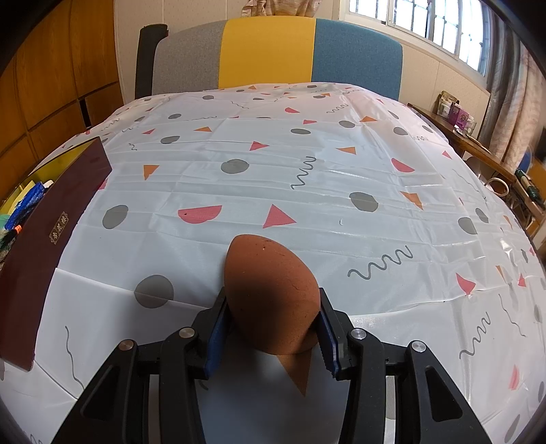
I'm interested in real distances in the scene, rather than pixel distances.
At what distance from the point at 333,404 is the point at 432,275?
12.8cm

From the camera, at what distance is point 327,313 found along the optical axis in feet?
0.309

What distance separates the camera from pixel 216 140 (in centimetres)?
26.3

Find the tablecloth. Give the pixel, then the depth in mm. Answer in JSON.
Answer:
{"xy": [307, 188], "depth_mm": 197}

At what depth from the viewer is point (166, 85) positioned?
2.299 feet

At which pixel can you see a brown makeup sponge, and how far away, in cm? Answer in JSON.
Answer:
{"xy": [270, 294], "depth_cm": 9.5}

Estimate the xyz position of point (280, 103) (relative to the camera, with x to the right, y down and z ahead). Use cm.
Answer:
(2.0, -31.3, 41.7)

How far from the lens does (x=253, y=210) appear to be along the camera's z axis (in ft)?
0.570

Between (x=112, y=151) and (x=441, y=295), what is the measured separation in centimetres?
47.4

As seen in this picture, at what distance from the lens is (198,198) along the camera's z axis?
0.593 feet

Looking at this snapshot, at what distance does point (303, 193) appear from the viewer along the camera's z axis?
0.629ft

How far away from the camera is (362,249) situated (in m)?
0.153

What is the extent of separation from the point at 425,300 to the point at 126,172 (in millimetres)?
337

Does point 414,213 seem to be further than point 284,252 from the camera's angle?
Yes

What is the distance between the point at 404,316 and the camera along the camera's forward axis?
4.53 inches

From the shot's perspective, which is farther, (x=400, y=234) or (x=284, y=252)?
(x=400, y=234)

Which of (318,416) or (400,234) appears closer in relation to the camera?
(318,416)

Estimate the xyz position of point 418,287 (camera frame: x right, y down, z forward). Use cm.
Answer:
(11.2, 3.7, 12.9)

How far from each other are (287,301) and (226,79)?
92.4cm
